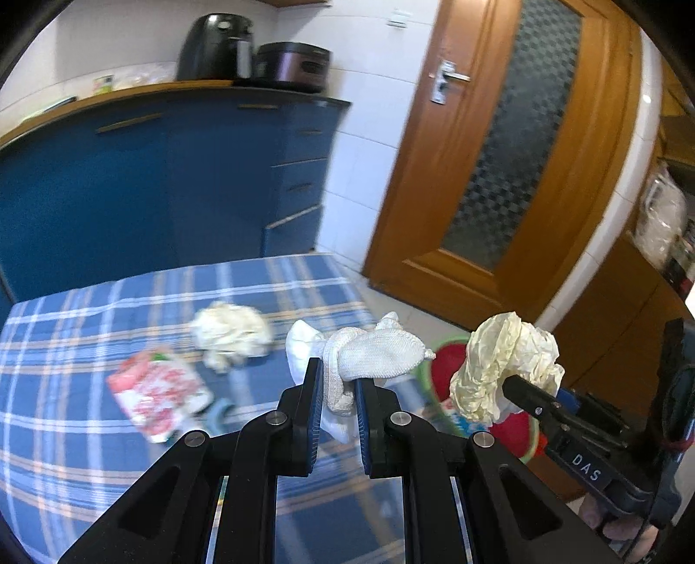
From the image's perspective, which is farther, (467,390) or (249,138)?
(249,138)

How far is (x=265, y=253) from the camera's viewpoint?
3.382 ft

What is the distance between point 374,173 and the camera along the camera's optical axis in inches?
41.35

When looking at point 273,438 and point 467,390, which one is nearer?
point 273,438

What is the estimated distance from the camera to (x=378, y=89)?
830 mm

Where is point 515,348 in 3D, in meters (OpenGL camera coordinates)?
(0.118, -0.035, -0.152)

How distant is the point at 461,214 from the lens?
916 mm

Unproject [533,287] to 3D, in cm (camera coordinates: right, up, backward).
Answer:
(80.7, 3.9, -91.6)

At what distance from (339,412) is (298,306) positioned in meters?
0.194

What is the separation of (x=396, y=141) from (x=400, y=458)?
111.0 centimetres

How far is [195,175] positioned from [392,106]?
0.778 m

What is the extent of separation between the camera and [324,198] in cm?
121.6

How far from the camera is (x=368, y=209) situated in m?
1.159

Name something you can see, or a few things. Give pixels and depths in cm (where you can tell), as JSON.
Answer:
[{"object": "white crumpled tissue", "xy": [369, 354], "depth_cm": 11.5}, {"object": "red-and-white wrapper", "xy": [159, 393], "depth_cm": 16.2}, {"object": "blue checked tablecloth", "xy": [87, 456]}, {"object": "red basin", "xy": [448, 365], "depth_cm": 43.6}]

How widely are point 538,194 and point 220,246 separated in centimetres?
112.9

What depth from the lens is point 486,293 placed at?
40.56 inches

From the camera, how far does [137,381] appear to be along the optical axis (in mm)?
159

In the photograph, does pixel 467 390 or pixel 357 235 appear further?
pixel 357 235
